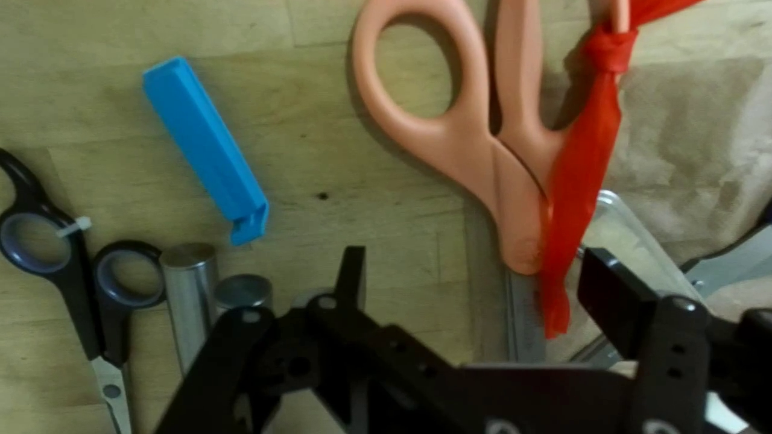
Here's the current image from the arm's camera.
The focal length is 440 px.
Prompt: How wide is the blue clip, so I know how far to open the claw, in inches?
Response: Around 0.7 inches across.

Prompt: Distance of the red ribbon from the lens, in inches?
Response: 5.6 inches.

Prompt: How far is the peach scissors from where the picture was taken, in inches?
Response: 5.9 inches from the camera.

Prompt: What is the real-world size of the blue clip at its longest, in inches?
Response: around 2.4 inches

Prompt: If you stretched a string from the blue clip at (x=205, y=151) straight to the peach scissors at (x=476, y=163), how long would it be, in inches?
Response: 3.5 inches or so.

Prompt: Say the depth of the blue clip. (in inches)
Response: I'd say 5.6 inches.

